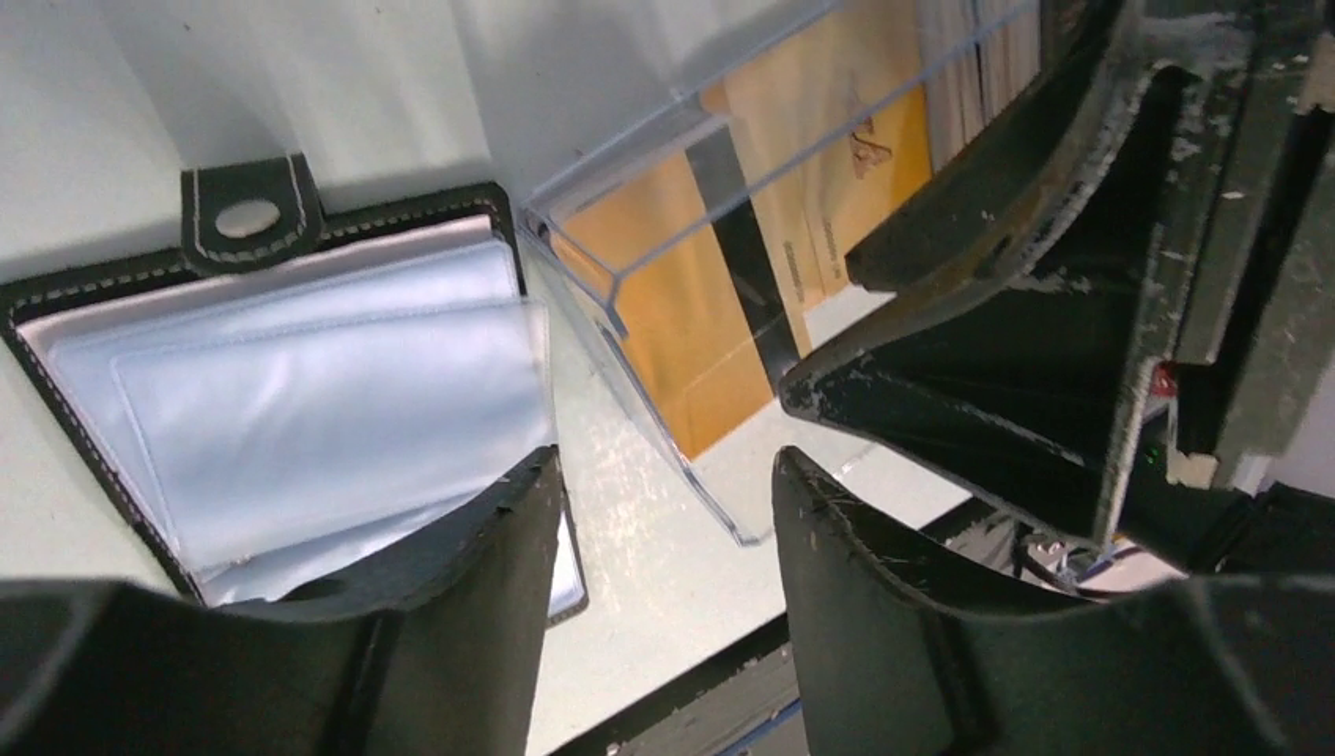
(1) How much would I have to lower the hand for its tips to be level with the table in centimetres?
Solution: 6.6 cm
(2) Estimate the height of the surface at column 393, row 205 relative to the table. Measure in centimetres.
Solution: 0.0 cm
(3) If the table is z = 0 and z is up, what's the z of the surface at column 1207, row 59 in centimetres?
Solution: 12.7 cm
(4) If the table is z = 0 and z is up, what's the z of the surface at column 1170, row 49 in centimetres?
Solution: 12.3 cm
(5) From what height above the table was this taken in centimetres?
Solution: 17.1 cm
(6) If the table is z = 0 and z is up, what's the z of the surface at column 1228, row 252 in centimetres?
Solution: 13.3 cm
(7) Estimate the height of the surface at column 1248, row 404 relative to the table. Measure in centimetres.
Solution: 13.5 cm
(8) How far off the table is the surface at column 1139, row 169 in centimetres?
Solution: 11.7 cm
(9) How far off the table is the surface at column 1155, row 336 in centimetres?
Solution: 12.8 cm
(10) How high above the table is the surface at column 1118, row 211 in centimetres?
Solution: 11.7 cm
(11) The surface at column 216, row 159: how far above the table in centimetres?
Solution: 0.0 cm
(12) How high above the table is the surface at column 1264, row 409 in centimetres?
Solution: 13.7 cm
